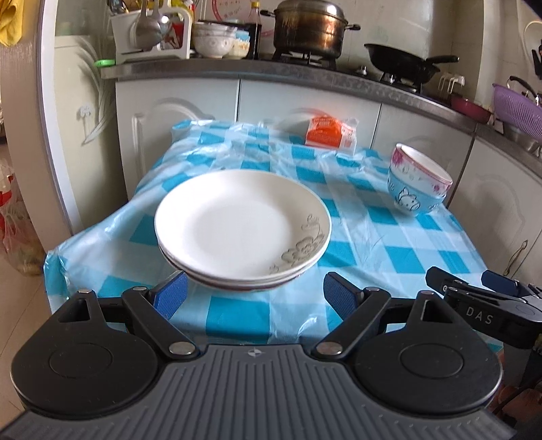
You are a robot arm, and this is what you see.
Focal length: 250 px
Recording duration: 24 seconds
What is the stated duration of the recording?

24 seconds

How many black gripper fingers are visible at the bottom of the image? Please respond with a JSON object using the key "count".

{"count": 2}

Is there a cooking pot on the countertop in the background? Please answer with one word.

Yes

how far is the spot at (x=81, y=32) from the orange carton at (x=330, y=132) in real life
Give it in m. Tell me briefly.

I get 0.738 m.

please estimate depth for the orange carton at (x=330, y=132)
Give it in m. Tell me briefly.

Maybe 0.543 m.

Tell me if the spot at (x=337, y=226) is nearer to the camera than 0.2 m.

no

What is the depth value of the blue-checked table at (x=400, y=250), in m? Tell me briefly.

0.293 m, roughly.

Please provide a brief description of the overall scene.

The photo shows a kitchen setting in which a table with a blue and white covering holds a large white dish, an orange and white item, and a round container. Behind the table, a dark countertop above white cabinets carries cookware and other kitchen items. A black gripper occupies the foreground.

